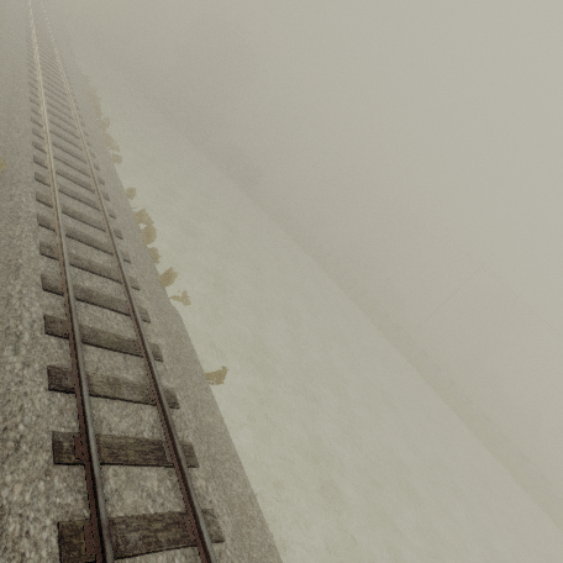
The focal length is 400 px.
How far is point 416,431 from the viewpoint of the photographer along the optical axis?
69.6 feet

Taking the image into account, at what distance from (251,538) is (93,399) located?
3.75 m

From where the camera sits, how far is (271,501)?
9435 mm

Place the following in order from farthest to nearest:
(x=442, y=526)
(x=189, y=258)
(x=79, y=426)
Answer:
(x=189, y=258)
(x=442, y=526)
(x=79, y=426)

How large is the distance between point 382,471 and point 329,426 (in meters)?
2.74

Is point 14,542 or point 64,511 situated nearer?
point 14,542

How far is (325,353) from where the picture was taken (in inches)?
862

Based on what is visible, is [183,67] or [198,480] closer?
[198,480]

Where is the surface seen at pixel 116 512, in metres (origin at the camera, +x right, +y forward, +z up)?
(-2.34, 5.39, -3.30)

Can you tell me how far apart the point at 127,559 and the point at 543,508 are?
30284mm

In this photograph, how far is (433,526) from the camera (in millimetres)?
13630

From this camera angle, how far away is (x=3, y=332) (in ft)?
23.1

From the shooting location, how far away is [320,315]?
2801 centimetres

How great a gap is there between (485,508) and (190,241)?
2081 cm

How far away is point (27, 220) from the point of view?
34.0 feet

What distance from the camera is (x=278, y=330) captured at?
20.1 m

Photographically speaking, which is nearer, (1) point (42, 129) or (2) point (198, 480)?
(2) point (198, 480)

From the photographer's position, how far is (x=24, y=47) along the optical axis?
1052 inches

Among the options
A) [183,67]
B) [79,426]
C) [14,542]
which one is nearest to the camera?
[14,542]
